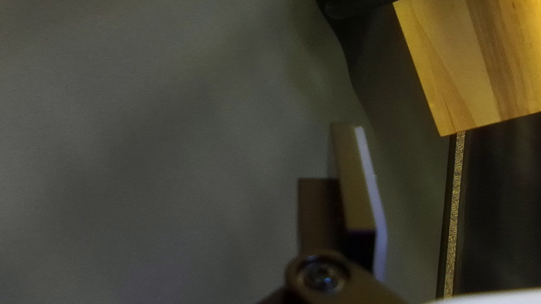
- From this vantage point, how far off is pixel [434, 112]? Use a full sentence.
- The z-distance from the camera to pixel [434, 112] is 60.8 centimeters.
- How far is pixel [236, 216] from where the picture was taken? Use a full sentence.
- Pixel [236, 216] appears at a camera distance of 44.2 centimeters.
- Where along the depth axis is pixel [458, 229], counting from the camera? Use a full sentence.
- The estimated depth of pixel [458, 229] from the camera is 65.3 centimeters.
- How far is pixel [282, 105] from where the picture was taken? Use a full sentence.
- The z-distance from the camera to pixel [282, 105] is 53.7 centimeters.
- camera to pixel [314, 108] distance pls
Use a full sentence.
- The range from the camera to pixel [314, 108] is 57.7 centimeters.
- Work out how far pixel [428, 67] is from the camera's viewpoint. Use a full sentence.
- As far as I can tell, pixel [428, 67] is 59.0 centimeters from the camera.
